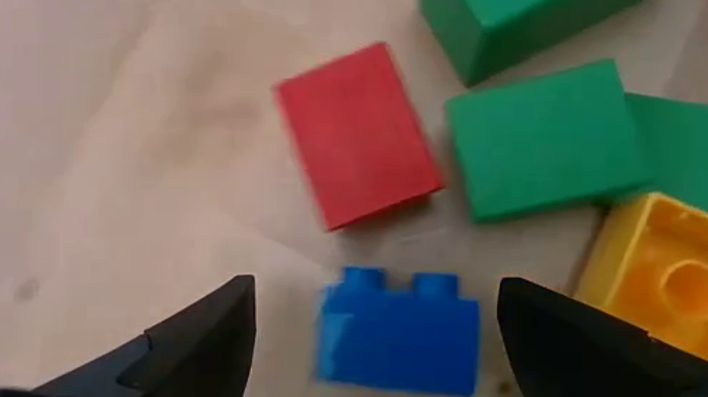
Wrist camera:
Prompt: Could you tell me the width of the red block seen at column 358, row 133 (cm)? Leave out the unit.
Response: 2.9

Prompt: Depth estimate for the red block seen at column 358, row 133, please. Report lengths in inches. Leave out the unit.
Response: 4.2

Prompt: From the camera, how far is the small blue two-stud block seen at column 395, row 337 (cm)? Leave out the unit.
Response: 9.1

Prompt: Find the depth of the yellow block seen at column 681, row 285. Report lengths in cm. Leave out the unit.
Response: 9.6

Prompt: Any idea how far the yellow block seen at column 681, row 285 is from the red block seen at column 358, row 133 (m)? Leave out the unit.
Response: 0.077

